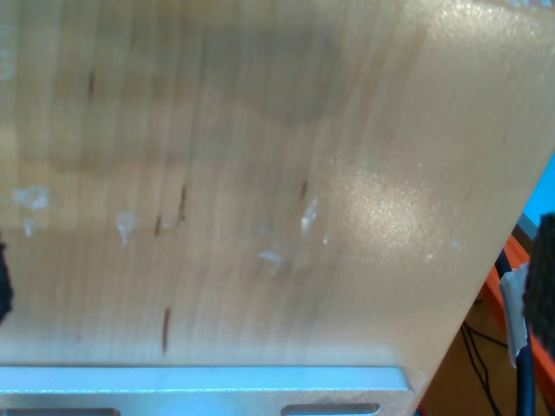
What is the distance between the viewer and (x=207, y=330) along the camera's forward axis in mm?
157

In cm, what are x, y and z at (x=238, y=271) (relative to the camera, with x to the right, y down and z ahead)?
(-1.3, 1.8, 14.7)

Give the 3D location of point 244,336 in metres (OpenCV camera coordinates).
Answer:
(-0.012, 0.040, 0.161)

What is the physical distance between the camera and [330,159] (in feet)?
0.439

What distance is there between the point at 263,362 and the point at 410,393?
0.053 m

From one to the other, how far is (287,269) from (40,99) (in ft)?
0.251

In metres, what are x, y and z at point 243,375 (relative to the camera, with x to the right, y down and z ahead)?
(-0.013, 0.053, 0.167)

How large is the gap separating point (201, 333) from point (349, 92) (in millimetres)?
82

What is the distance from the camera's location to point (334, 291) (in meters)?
0.158

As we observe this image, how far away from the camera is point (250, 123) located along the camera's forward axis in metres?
0.125

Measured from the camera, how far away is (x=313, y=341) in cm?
16.7

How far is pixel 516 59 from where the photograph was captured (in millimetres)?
129

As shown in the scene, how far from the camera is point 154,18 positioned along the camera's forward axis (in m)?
0.109

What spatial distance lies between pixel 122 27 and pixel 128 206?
43mm

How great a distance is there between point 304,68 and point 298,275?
60 mm

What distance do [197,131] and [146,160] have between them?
14 millimetres

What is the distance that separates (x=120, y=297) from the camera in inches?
5.68

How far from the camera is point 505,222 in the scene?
6.14 inches

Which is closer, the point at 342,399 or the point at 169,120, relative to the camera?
the point at 169,120
